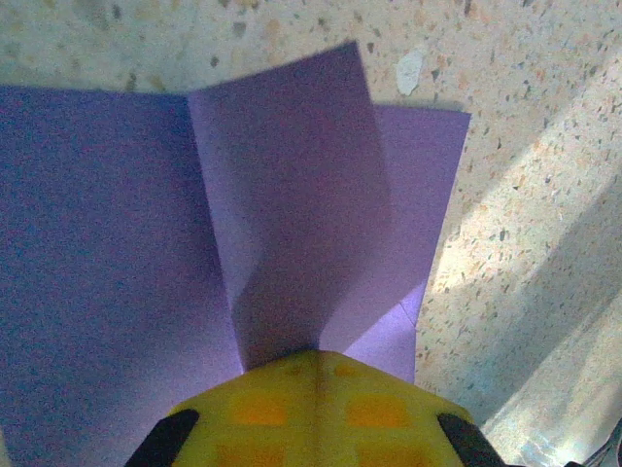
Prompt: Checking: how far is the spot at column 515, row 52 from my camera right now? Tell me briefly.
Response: Depth: 9.3cm.

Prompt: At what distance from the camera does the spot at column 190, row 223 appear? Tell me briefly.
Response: 6.2cm, roughly.

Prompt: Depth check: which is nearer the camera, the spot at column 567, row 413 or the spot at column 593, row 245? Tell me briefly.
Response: The spot at column 593, row 245, it seems.

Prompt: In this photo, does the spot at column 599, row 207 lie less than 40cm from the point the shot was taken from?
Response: Yes

